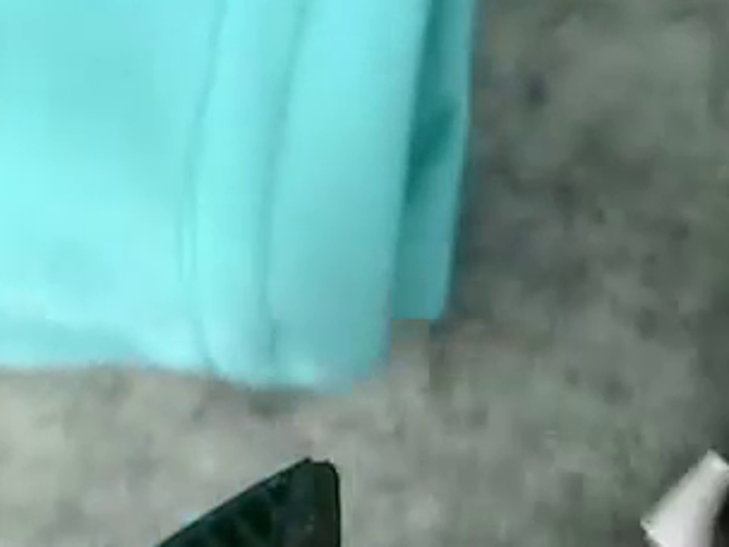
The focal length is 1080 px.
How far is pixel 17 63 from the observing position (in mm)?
112

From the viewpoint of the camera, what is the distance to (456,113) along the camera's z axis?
0.359ft

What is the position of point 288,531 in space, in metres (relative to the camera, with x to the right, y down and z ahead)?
(-0.008, 0.028, 0.119)

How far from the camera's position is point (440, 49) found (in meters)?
0.107

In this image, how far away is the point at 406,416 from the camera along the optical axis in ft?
0.448

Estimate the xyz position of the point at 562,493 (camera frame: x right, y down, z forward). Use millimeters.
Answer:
(26, 29, 140)

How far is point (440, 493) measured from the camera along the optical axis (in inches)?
5.62

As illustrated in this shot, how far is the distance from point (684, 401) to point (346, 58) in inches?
2.33

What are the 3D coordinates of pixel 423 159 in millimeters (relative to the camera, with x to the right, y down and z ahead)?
(6, -12, 112)

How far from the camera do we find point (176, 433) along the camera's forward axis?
143 mm

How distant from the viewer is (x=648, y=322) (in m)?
0.124

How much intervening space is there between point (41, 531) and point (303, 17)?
90mm

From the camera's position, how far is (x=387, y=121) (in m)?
0.107

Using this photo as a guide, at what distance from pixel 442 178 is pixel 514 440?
4.0 cm

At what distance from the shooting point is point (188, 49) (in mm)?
109

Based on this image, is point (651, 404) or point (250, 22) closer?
point (250, 22)

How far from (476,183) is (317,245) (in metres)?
0.019

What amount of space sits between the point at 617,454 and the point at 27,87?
0.081 meters

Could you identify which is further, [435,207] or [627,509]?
[627,509]
